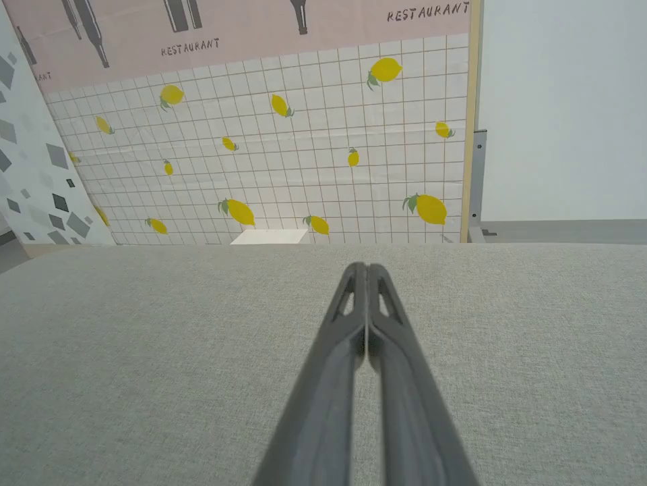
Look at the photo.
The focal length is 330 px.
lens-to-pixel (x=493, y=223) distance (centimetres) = 102.2
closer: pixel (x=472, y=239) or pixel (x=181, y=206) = pixel (x=472, y=239)
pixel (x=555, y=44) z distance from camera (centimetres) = 75.8
